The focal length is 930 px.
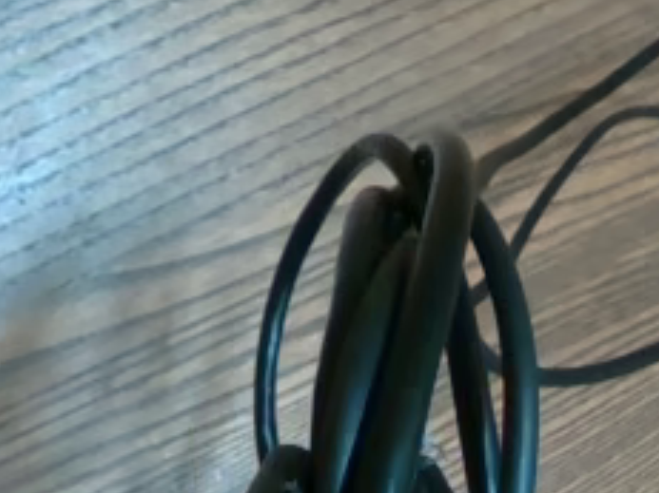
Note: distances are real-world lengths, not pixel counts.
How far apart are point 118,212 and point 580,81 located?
17.2 cm

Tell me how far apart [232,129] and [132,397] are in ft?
0.27

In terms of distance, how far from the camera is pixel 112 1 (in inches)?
10.35

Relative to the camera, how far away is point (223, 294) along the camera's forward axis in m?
0.28

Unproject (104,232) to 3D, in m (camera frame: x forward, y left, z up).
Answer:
(0.262, 0.062, 0.004)

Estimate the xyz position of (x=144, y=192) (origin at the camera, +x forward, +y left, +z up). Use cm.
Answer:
(26.7, 5.2, 1.6)

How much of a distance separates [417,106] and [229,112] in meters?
0.07

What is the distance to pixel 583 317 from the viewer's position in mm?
331

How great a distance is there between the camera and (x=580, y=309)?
330mm

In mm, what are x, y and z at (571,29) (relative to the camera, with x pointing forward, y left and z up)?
(329, -89, 79)

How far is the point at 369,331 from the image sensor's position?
0.306ft

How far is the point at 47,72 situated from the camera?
256 mm

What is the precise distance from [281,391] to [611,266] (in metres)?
0.13

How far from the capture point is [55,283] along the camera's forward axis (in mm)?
257

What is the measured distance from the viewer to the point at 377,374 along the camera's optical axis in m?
0.09

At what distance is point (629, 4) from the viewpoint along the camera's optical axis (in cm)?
34.1

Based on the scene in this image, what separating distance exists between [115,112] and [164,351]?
69 mm
